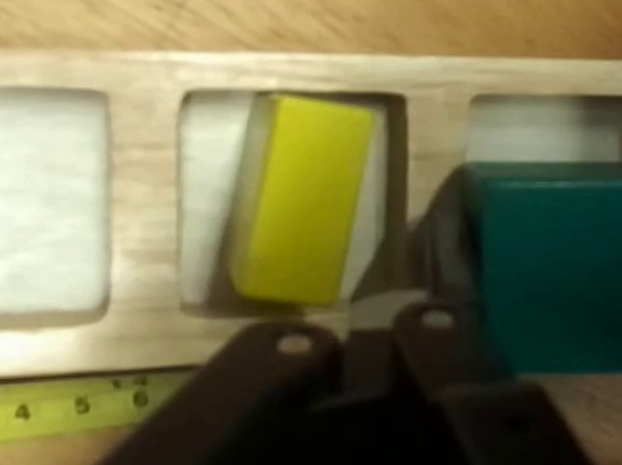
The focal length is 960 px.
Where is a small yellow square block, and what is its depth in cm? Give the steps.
Position in the image: (308, 133)
Opposite edges: (277, 301), (317, 100)
Span in pixels = √((317 − 277)² + (301 − 100)²) = 205 px
Physical span ≈ 3.2 cm
Distance from the camera = focal length × physical span ÷ span in pixels = 960 × 3.2 ÷ 205 = 15.0 cm
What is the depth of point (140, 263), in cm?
16.0
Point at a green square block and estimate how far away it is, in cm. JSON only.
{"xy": [583, 225], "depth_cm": 15.1}
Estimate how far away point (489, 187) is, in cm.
15.1
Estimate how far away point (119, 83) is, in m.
0.158
